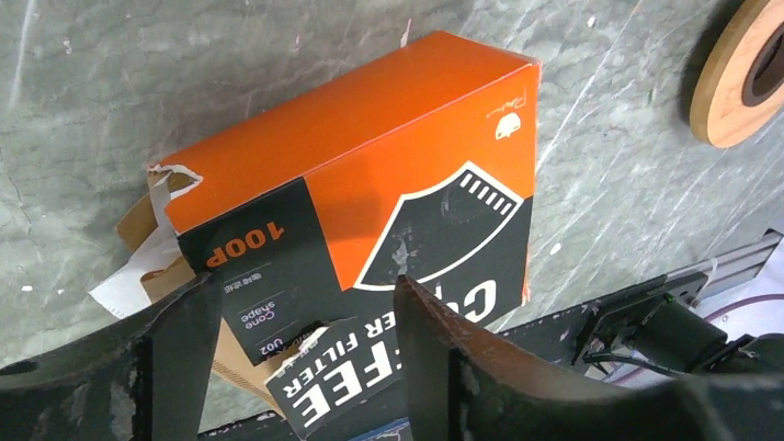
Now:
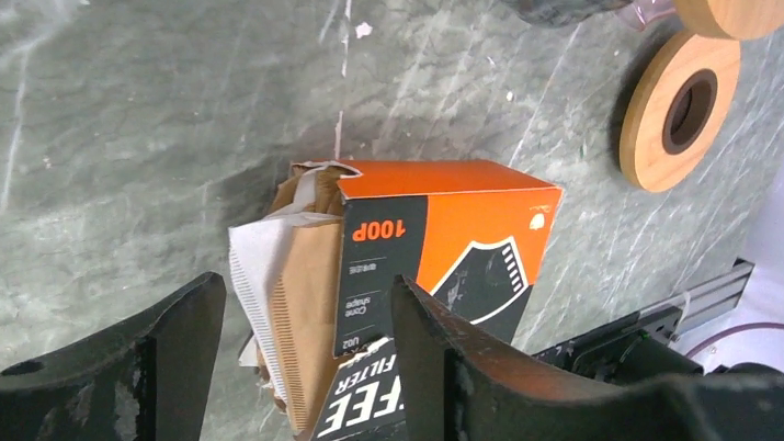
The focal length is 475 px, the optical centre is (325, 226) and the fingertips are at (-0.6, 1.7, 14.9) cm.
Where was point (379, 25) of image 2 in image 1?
out of view
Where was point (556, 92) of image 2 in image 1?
[640, 22]
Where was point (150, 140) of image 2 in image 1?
[191, 31]
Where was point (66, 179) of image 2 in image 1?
[90, 70]
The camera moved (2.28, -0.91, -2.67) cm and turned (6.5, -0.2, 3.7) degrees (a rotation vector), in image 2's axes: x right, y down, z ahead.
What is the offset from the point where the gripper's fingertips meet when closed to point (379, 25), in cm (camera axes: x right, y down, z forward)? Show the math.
Match in image 1: out of view, so can't triangulate
Depth by eye ≈ 21.9 cm
Right of the camera = (x − centre x) × depth ÷ focal length = (379 − 325) × 21.9 ÷ 475 = 2.5 cm
Down from the camera = (y − centre y) × depth ÷ focal length = (25 − 226) × 21.9 ÷ 475 = -9.3 cm
Offset = (right, down, depth) − fingertips = (2.5, -9.3, 21.9) − (-0.6, 1.7, 14.9) = (3.1, -11.0, 7.0) cm
Between the fingers? no
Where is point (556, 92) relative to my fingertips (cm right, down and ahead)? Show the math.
Match in image 1: (640, 22)
Lens distortion: small
Without the rotation = (640, 22) rotated by (-6.5, 0.2, -3.7) degrees = (617, 64)
Disparity in x = 617 − 556 = 61 px
Pixels from centre = 617 − 325 = 292 px
Depth = (focal length × move right − pixels from centre × move ahead) ÷ disparity = (475 × 2.28 − 292 × (-2.67)) ÷ 61 = (1083 − (-779.64)) ÷ 61 = 1862.64 ÷ 61 = 30.5 cm
Right of the camera ≈ 15.0 cm
Down from the camera ≈ -8.7 cm
Offset = (right, down, depth) − fingertips = (15.0, -8.7, 30.5) − (-0.6, 1.7, 14.9) = (15.6, -10.4, 15.6) cm
Between the fingers? no
